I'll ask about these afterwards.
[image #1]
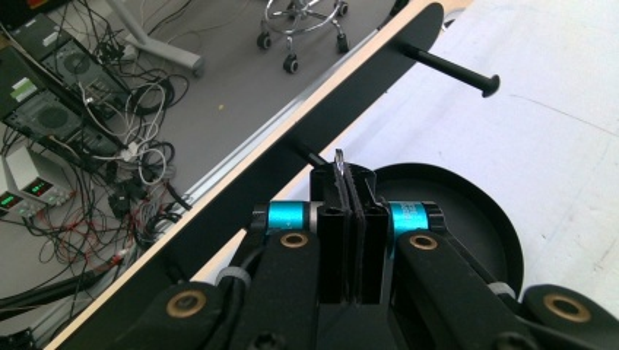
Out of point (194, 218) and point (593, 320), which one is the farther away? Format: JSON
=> {"answer": "point (194, 218)"}
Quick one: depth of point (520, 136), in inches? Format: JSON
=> {"answer_in": 12.3}
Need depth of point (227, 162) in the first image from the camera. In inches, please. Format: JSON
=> {"answer_in": 47.2}
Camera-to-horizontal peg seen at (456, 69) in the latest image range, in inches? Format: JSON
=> {"answer_in": 4.9}
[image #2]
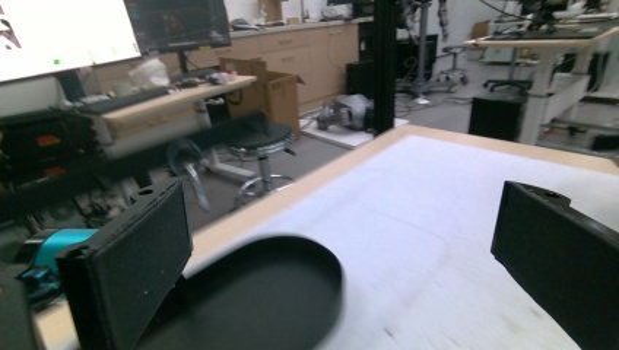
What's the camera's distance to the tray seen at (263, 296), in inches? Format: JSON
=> {"answer_in": 13.9}
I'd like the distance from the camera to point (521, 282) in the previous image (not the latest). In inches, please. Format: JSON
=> {"answer_in": 9.1}
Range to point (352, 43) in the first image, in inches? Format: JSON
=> {"answer_in": 53.7}
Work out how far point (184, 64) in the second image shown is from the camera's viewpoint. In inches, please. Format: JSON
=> {"answer_in": 71.2}
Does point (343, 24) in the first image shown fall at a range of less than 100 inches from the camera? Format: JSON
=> {"answer": true}
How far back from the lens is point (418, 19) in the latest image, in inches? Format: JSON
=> {"answer_in": 158.4}
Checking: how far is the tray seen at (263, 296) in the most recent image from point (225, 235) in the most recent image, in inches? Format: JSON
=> {"answer_in": 6.2}
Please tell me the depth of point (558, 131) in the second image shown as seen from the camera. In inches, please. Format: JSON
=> {"answer_in": 97.6}
